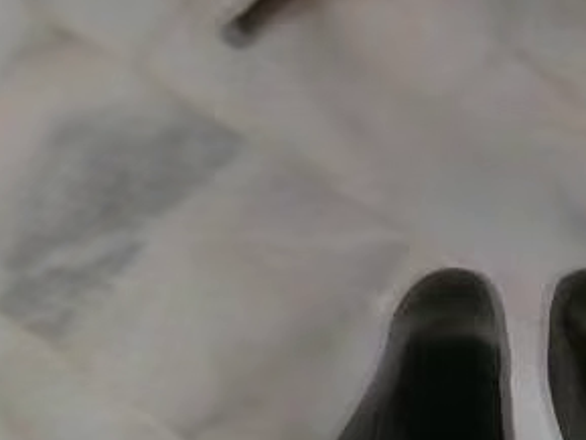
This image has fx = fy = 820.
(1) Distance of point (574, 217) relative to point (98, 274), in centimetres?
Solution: 42.3 cm
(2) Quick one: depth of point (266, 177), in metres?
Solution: 0.748 m
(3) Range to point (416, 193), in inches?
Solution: 28.0 in
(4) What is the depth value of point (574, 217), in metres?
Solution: 0.675 m
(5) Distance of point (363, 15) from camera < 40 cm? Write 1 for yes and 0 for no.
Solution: 0
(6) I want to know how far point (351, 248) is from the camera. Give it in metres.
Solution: 0.703 m
